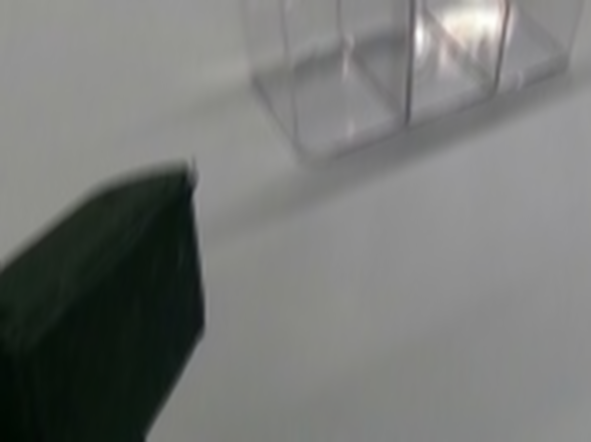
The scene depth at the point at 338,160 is 26.7 centimetres.
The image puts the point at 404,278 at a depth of 23.1 centimetres.
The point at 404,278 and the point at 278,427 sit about 6.0 centimetres from each other.
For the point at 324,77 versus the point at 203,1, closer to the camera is the point at 324,77.
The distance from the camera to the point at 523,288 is 22.4 centimetres.
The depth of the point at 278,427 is 20.6 centimetres.
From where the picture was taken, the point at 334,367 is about 21.5 centimetres away.
